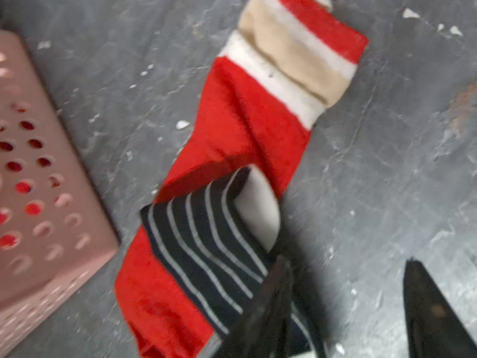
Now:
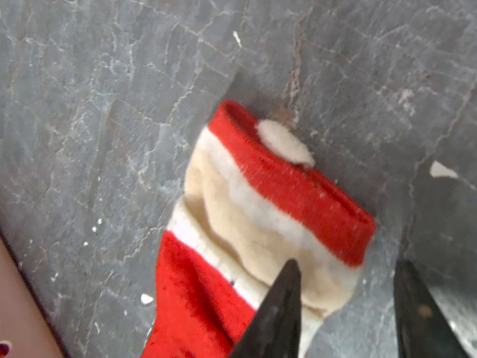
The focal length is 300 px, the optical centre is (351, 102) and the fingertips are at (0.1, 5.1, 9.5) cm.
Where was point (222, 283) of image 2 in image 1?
[256, 89]
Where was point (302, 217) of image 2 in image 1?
[322, 36]
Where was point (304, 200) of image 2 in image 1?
[325, 25]
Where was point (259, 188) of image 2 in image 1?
[297, 16]
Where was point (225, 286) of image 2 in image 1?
[258, 92]
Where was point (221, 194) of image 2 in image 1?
[269, 21]
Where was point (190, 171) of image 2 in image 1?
[243, 15]
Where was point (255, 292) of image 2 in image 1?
[284, 84]
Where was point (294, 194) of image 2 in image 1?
[319, 21]
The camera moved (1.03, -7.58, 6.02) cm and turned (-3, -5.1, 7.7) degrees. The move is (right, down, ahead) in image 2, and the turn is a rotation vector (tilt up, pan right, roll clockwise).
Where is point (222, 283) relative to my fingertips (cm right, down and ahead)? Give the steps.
Same point in image 1: (256, 89)
Lens distortion: small
Corrected for the turn = (256, 89) rotated by (3, 5.1, -7.7) degrees = (282, 85)
Parallax in y = 85 − 283 = -198 px
Pixels from centre = 85 − 102 = -17 px
Depth = (focal length × move down − pixels from centre × move ahead) ÷ parallax = (300 × (-7.58) − (-17) × 6.02) ÷ (-198) = (-2274 − (-102.34)) ÷ (-198) = -2171.66 ÷ (-198) = 11.0 cm
Right of the camera ≈ -4.7 cm
Down from the camera ≈ 6.2 cm
From the fingertips = (right, down, depth) − fingertips = (-4.7, 6.2, 11.0) − (0.1, 5.1, 9.5) = (-4.8, 1.1, 1.5) cm
Between the fingers? maybe
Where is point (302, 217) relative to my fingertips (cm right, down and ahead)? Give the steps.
Same point in image 1: (322, 36)
Lens distortion: small, but non-square pixels can throw off triangulation
Depth ≈ 9.8 cm
Right of the camera ≈ -1.6 cm
Down from the camera ≈ 3.5 cm
From the fingertips = (right, down, depth) − fingertips = (-1.6, 3.5, 9.8) − (0.1, 5.1, 9.5) = (-1.7, -1.6, 0.3) cm
Between the fingers? maybe
